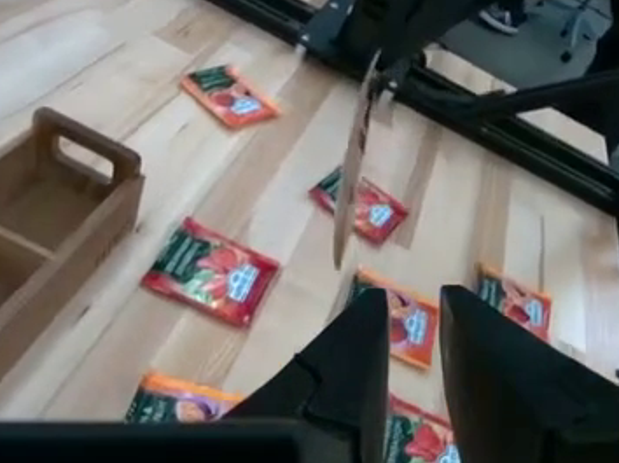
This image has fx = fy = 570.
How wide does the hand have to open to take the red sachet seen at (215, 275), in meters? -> Close to 0.07 m.
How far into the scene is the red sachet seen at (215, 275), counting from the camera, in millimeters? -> Somewhere near 386 mm.
